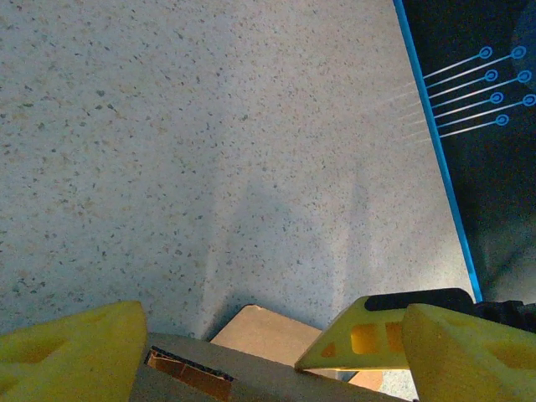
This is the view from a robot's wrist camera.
hand move to the box at (252, 331): left: 1.4 cm, down: 11.6 cm, forward: 9.7 cm
